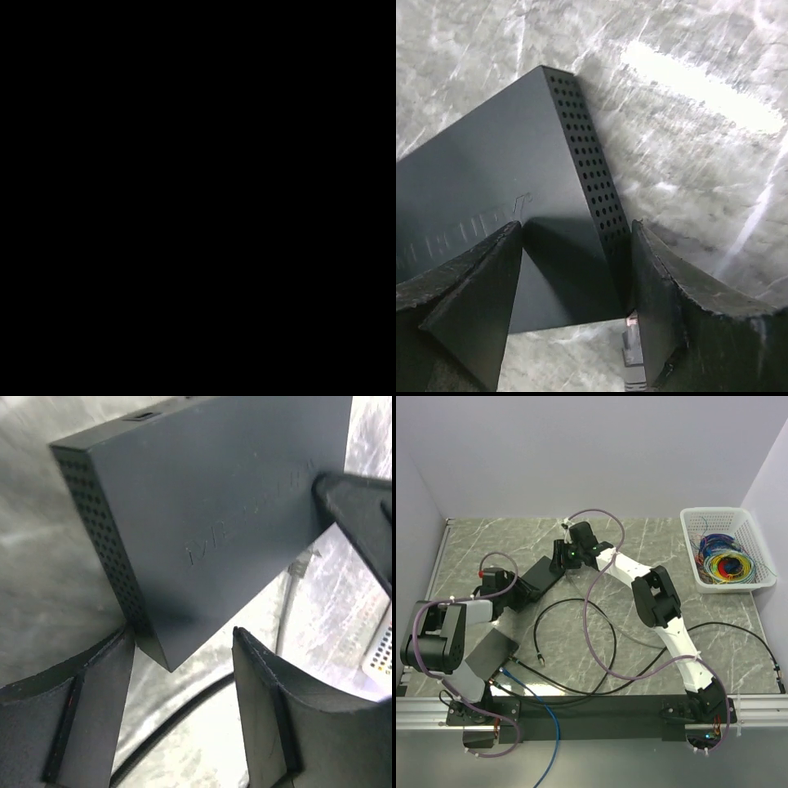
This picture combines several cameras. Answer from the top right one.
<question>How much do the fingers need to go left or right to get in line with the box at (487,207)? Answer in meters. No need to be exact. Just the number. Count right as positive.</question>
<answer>-0.04</answer>
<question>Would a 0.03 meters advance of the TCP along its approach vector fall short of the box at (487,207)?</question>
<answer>No.</answer>
